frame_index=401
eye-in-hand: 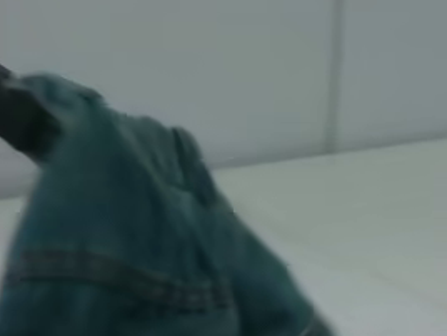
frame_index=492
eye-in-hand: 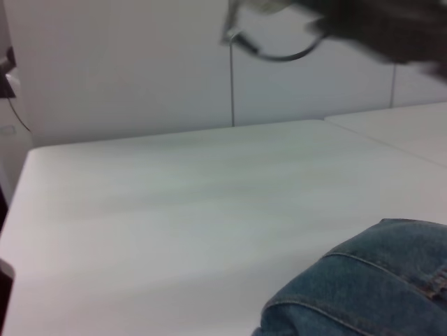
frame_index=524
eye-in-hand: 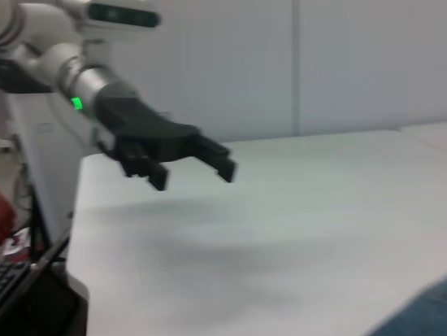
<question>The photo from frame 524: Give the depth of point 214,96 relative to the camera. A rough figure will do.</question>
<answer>86 cm</answer>
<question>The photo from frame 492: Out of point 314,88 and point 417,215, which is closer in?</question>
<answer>Point 417,215</answer>
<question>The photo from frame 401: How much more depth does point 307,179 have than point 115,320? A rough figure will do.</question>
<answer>47 cm</answer>
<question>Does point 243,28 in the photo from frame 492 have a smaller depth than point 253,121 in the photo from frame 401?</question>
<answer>Yep</answer>
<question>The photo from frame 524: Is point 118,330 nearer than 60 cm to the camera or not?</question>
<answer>Yep</answer>
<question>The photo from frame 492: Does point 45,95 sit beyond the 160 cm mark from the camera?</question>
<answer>Nope</answer>
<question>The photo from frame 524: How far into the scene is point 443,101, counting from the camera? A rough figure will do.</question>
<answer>94 cm</answer>
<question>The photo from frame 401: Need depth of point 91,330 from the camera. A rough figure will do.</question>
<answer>45 cm</answer>
